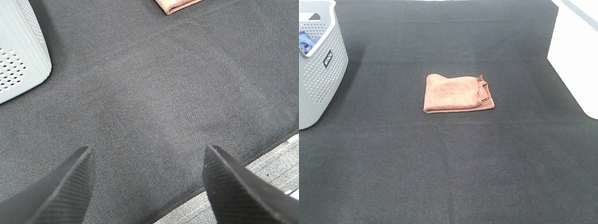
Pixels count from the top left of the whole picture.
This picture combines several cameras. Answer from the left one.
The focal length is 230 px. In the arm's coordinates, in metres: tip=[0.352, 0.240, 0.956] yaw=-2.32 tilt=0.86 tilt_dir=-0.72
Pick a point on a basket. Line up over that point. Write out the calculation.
Basket: at (21, 51)
Going straight down, the gripper lands at: (149, 202)
Gap right in the image ≈ -0.188 m
Gap up in the image ≈ 0.194 m
Image right, in the arm's axes = (cos(yaw), sin(yaw)) = (cos(-2.32), sin(-2.32)) = (-0.681, -0.732)
Image up, in the arm's axes = (-sin(yaw), cos(yaw)) = (0.732, -0.681)
Move = gap right × image right + gap up × image up = -0.188 × (-0.681, -0.732) + 0.194 × (0.732, -0.681) = (0.270, 0.006) m
New position = tip + move = (0.352, 0.240) + (0.270, 0.006) = (0.622, 0.246) m
Distance to move = √(0.270² + 0.006²) = 0.270 m
Lined up before moving (within 0.02 m)? 0.270 ≥ 0.02, so no
